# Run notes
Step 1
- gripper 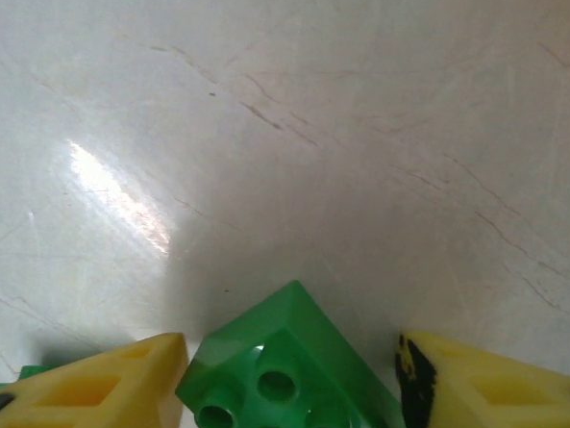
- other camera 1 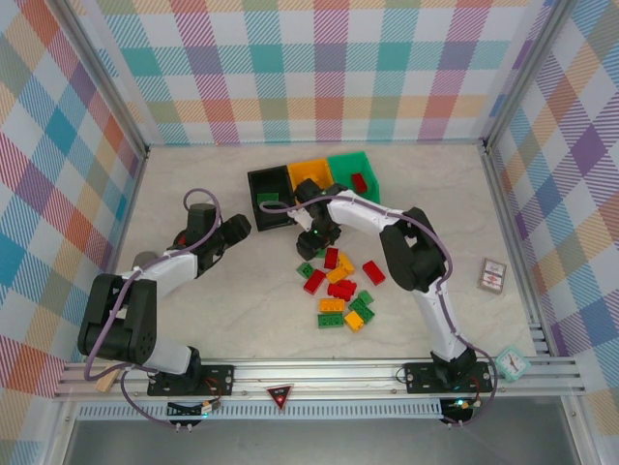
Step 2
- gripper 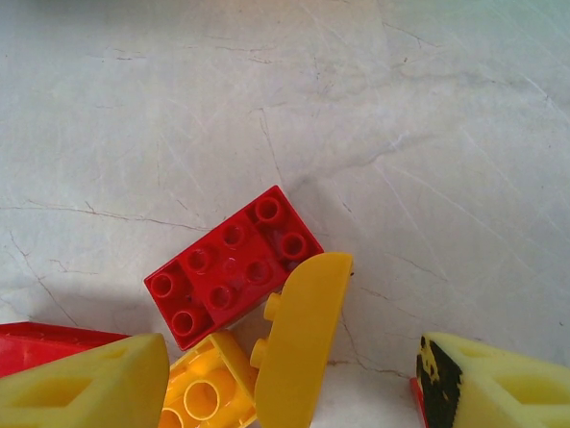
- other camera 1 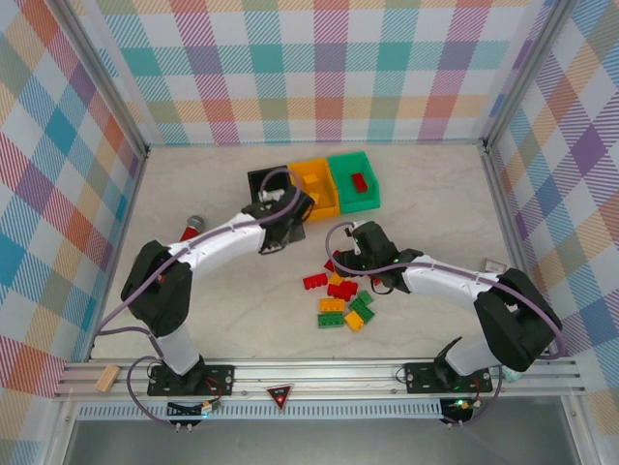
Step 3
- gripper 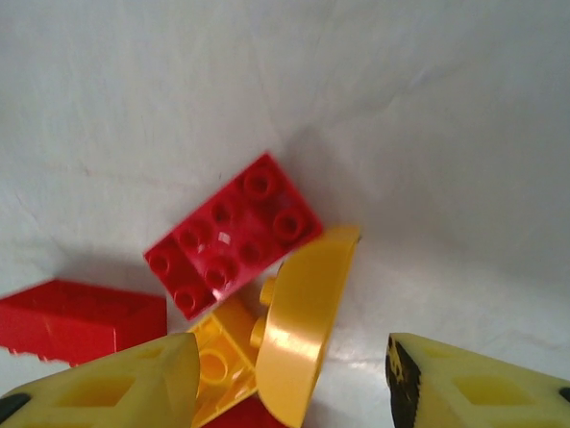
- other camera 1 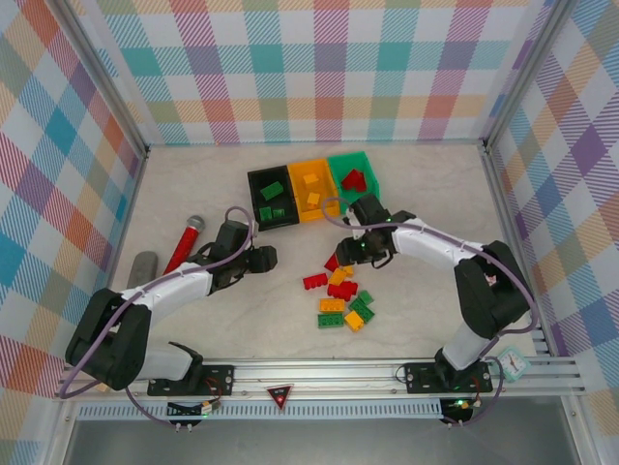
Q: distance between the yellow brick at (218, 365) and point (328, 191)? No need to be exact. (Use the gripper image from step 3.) around 7 centimeters
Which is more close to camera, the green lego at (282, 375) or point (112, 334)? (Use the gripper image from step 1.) the green lego at (282, 375)
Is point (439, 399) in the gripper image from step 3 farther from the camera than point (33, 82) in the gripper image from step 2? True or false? false
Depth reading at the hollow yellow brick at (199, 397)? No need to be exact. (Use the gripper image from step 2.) around 13 centimeters
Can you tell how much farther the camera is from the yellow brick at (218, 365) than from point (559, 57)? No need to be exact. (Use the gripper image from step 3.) around 3 centimeters
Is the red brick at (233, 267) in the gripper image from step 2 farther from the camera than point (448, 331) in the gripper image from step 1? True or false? true
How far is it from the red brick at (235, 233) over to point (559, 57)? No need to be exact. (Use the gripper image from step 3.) around 11 centimeters
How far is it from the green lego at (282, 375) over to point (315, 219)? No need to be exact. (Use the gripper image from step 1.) around 3 centimeters
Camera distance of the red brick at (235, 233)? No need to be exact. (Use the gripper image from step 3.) around 13 centimeters
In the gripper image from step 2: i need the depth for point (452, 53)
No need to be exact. around 16 centimeters
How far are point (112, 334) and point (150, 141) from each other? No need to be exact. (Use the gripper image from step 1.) around 6 centimeters
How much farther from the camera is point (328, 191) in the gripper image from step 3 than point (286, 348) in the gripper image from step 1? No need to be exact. 6 centimeters
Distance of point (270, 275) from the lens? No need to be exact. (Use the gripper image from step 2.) around 14 centimeters
